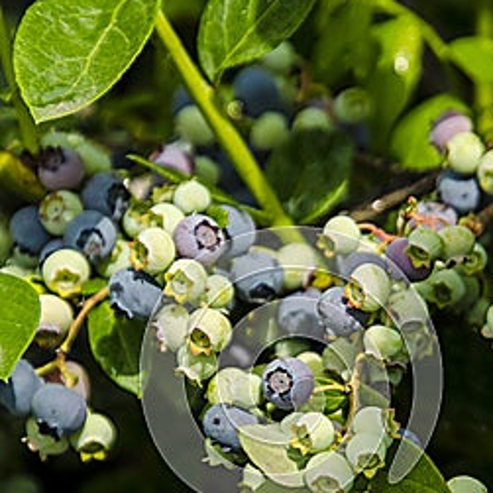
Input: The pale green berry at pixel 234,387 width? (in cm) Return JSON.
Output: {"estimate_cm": 1.2}
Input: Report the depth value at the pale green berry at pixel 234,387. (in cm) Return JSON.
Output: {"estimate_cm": 54.4}
